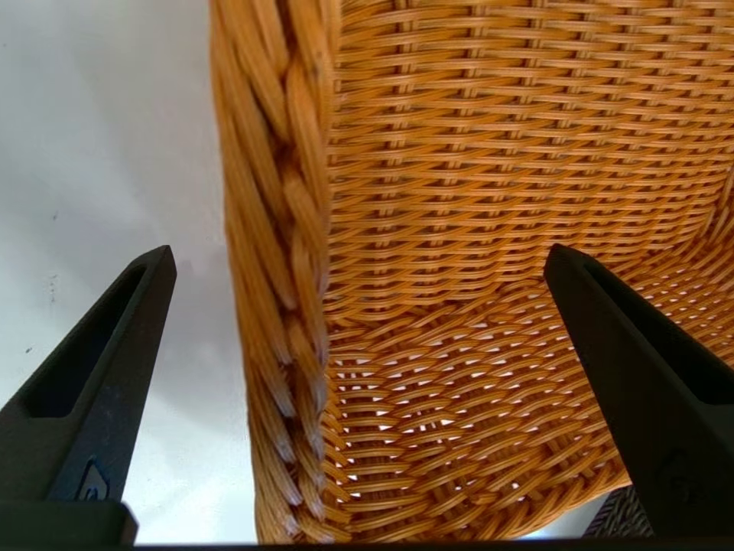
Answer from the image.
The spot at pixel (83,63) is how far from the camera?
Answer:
120 millimeters.
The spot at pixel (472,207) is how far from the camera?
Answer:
192 millimeters.
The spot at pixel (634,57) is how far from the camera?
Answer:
191 millimeters.
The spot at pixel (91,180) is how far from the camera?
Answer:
134 millimeters.
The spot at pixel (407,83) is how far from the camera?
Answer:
155 millimeters.
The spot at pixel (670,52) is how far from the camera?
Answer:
198 millimeters.
